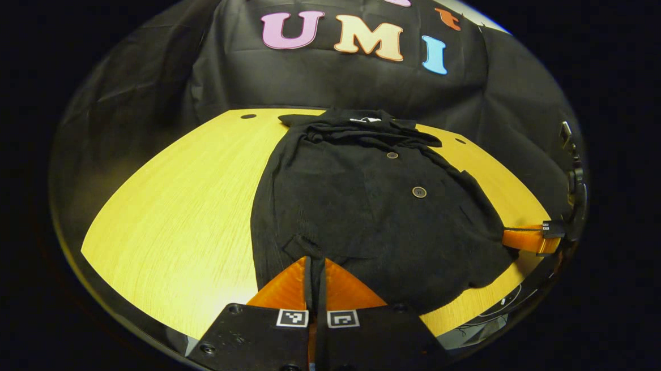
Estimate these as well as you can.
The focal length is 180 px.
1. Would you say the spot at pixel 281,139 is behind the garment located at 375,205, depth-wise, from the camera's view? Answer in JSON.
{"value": true}
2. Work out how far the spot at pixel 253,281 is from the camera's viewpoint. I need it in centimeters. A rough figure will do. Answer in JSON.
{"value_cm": 12}
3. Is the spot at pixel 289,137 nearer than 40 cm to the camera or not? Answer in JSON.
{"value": true}
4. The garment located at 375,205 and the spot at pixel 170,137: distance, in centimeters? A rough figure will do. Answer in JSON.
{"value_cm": 83}
